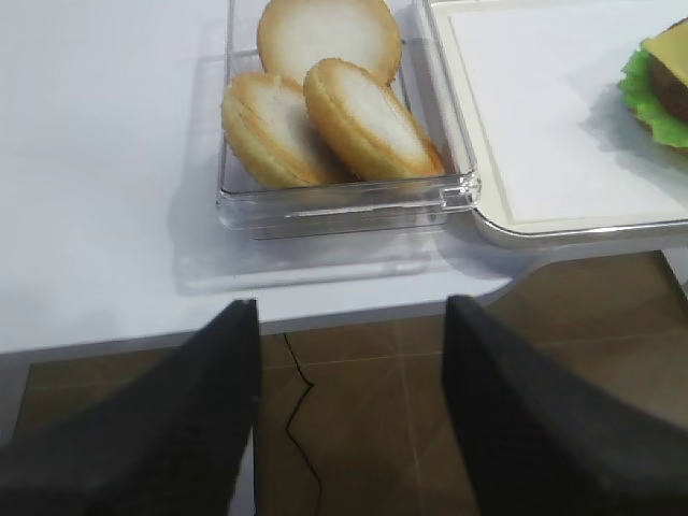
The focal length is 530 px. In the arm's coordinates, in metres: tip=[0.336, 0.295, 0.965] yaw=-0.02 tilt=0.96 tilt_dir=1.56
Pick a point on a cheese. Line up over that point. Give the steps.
Cheese: at (668, 47)
Spot straight below the gripper: (349, 467)
Gap right in the picture ≈ 0.190 m
Gap up in the picture ≈ 0.218 m
Picture right, in the arm's axes = (cos(yaw), sin(yaw)) = (cos(-0.02), sin(-0.02)) = (1.000, -0.020)
Picture up, in the arm's axes = (-sin(yaw), cos(yaw)) = (0.020, 1.000)
Move = gap right · picture right + gap up · picture up = 0.190 · (1.000, -0.020) + 0.218 · (0.020, 1.000) = (0.194, 0.214) m
New position = tip + move = (0.336, 0.295) + (0.194, 0.214) = (0.530, 0.509) m
Length of the move = √(0.194² + 0.214²) = 0.289 m
Lined up before moving (within 0.02 m)? 0.289 ≥ 0.02, so no
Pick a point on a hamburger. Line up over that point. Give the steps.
Hamburger: at (653, 86)
Spot straight below the gripper: (349, 467)
Gap right in the picture ≈ 0.189 m
Gap up in the picture ≈ 0.210 m
Picture right, in the arm's axes = (cos(yaw), sin(yaw)) = (cos(-0.02), sin(-0.02)) = (1.000, -0.020)
Picture up, in the arm's axes = (-sin(yaw), cos(yaw)) = (0.020, 1.000)
Move = gap right · picture right + gap up · picture up = 0.189 · (1.000, -0.020) + 0.210 · (0.020, 1.000) = (0.193, 0.206) m
New position = tip + move = (0.336, 0.295) + (0.193, 0.206) = (0.529, 0.501) m
Length of the move = √(0.193² + 0.206²) = 0.282 m
Lined up before moving (within 0.02 m)? 0.282 ≥ 0.02, so no
